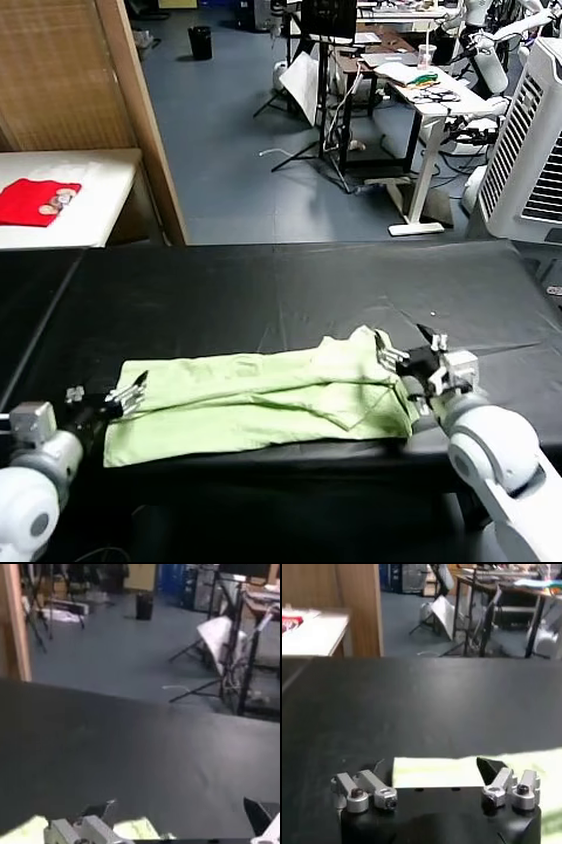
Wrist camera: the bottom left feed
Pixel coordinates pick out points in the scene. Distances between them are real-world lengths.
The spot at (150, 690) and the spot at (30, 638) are 6 ft apart.
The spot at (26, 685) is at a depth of 2 ft.
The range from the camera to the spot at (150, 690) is 9 ft.
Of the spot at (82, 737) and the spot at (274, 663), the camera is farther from the spot at (274, 663).
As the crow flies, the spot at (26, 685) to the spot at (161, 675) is 8 ft.
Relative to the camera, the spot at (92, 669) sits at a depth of 10 ft.
